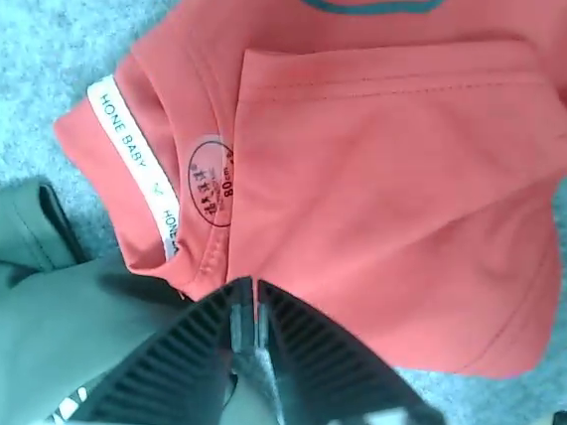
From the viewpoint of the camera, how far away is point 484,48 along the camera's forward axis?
156 mm

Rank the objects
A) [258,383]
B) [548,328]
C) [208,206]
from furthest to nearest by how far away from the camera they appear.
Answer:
[258,383] > [548,328] > [208,206]

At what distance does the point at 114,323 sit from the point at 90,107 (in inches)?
2.92

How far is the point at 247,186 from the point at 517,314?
0.370 ft

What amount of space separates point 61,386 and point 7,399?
0.03m

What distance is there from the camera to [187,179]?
150 millimetres

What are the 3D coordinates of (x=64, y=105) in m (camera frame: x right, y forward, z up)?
(-0.085, 0.173, 0.041)

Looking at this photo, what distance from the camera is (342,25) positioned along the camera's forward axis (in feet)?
0.52

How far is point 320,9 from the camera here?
0.515 feet

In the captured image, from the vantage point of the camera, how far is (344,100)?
0.16 metres

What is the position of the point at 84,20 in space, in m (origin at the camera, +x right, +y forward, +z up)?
(-0.072, 0.163, 0.070)

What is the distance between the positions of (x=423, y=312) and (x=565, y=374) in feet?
0.32

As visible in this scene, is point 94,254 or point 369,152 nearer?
point 369,152

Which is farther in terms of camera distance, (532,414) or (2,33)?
(532,414)

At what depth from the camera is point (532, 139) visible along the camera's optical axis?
0.16 meters

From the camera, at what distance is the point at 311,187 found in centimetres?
16.0

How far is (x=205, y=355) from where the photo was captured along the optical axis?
0.10m
